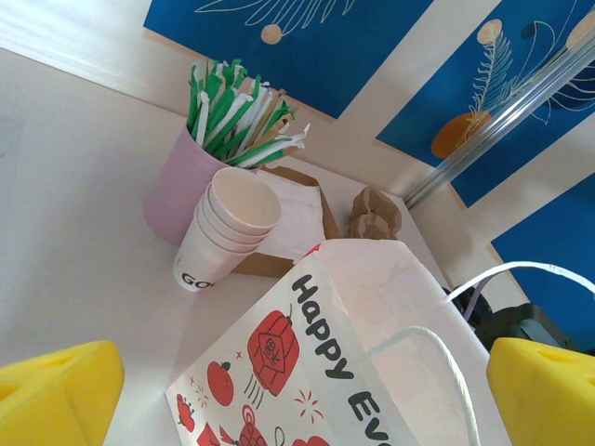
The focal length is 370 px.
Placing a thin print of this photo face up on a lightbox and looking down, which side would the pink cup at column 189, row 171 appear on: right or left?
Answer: left
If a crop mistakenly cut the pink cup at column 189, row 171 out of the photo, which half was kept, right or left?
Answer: right
